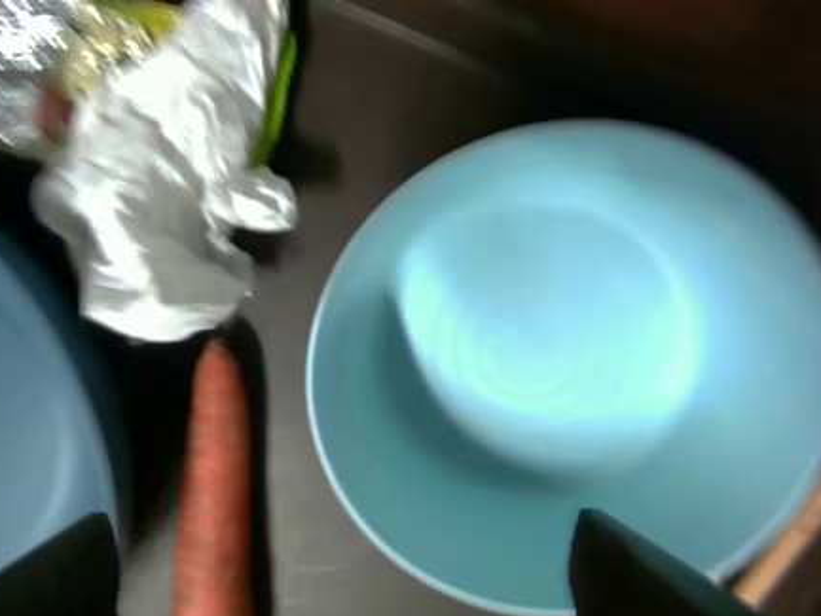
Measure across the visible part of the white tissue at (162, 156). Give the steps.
Physical span ≈ 7.6 cm
Endpoints: (158, 48), (169, 339)
Apparent span = √((169 − 158)² + (339 − 48)²) = 291 px
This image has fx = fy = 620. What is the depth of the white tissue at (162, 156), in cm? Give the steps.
Depth = focal length × physical span / apparent span = 620 × 7.6 / 291 = 16.2 cm
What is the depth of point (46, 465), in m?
0.22
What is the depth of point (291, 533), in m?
0.21
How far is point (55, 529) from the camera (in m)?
0.23
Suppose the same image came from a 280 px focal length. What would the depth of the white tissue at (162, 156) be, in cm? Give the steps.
Depth = focal length × physical span / apparent span = 280 × 7.6 / 291 = 7.3 cm
